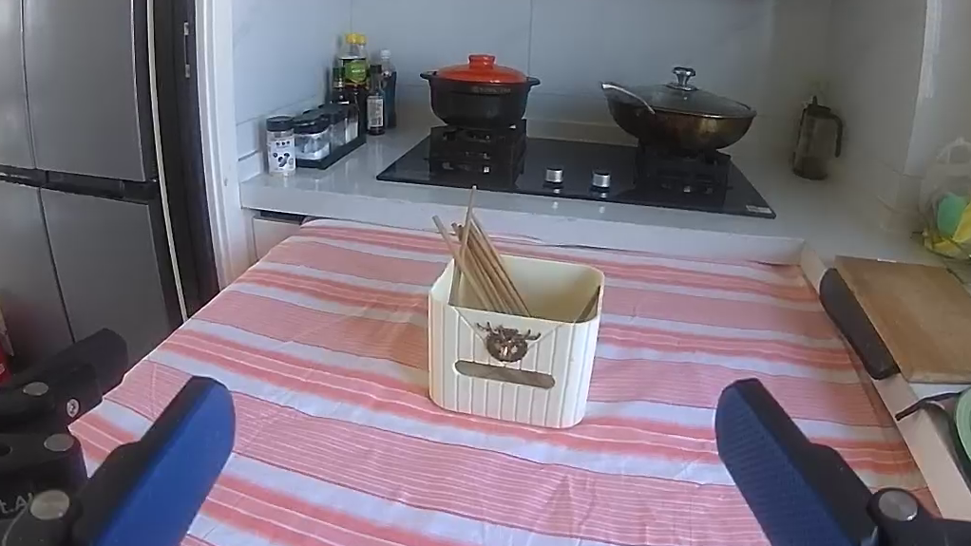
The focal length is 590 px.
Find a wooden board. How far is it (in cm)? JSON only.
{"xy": [934, 328], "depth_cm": 55.0}
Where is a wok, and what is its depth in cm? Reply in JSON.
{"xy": [680, 118], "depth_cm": 103.0}
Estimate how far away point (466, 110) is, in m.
1.19
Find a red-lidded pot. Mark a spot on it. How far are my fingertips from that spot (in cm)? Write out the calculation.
Where the fingertips would meet: pixel (477, 367), depth ≈ 12.9 cm
Red-lidded pot: pixel (480, 92), depth ≈ 115.7 cm
Forward = object depth - fingertip depth = 115.7 - 12.9 = 102.8 cm
Right of the fingertips ≈ 1.5 cm
Down from the fingertips ≈ -26.5 cm
Distance = √(forward² + right² + down²) = √(102.8² + 1.5² + (-26.5)²) = 106.2 cm
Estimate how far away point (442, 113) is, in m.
1.23
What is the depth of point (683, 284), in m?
0.84
